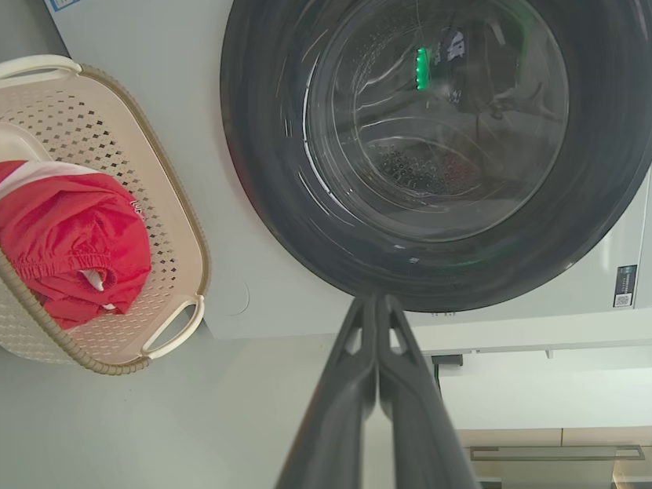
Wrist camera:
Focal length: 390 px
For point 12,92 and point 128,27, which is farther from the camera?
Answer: Of point 12,92 and point 128,27, the one sitting further away is point 128,27.
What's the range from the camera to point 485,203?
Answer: Relative to the camera, point 485,203 sits at a depth of 46.9 cm.
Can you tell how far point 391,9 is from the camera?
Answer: From the lens, point 391,9 is about 41.4 cm away.
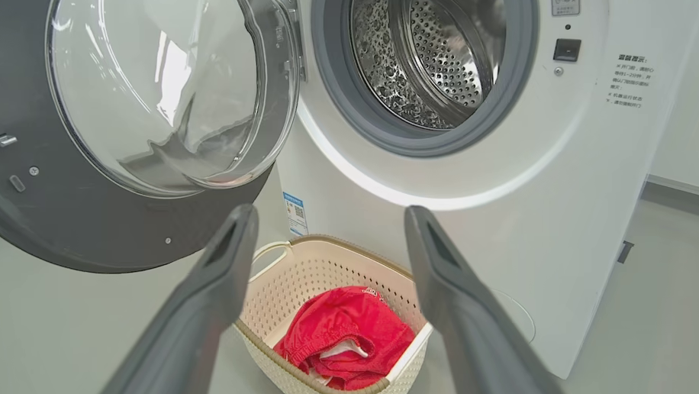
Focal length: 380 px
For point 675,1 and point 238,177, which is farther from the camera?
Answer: Of point 675,1 and point 238,177, the one sitting further away is point 238,177.
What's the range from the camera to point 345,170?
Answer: Relative to the camera, point 345,170 sits at a depth of 62.4 cm.
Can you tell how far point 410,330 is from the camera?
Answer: From the lens, point 410,330 is about 54.9 cm away.
